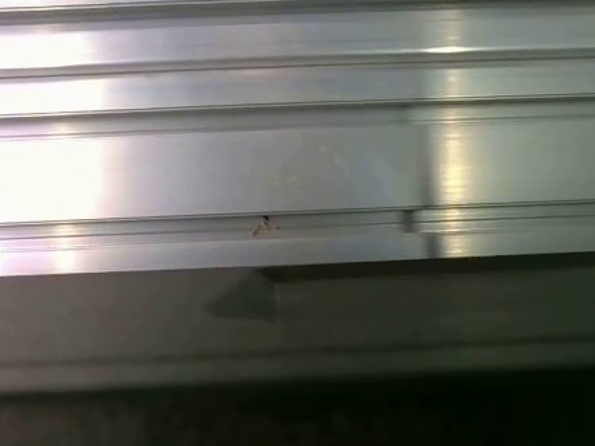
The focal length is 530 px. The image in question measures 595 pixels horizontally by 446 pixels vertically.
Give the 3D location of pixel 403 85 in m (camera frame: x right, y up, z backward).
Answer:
(0.039, 0.051, -0.197)

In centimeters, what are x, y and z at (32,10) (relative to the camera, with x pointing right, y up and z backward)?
(-9.3, 7.5, -18.4)

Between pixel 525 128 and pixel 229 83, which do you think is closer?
pixel 229 83

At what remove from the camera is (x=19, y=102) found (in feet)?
0.612

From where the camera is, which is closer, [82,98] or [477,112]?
[82,98]

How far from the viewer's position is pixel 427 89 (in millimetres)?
198

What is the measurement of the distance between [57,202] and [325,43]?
0.393 ft

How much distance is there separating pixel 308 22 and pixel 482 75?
68 millimetres

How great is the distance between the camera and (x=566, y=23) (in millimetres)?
197

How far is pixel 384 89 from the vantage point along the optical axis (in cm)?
19.6

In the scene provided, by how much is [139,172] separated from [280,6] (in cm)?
8.2

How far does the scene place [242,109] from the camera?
0.646ft

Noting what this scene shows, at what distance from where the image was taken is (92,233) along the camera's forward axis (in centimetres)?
20.9

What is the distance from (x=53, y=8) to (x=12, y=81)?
3.0cm

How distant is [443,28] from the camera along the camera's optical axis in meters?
0.195

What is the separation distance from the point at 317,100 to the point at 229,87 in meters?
0.032

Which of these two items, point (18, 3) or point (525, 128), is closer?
point (18, 3)

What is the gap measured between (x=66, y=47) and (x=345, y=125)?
0.107m

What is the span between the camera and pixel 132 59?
0.188 m

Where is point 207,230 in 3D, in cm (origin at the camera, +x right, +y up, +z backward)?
(-3.6, -0.3, -21.3)

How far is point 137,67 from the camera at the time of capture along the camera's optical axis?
0.618 feet
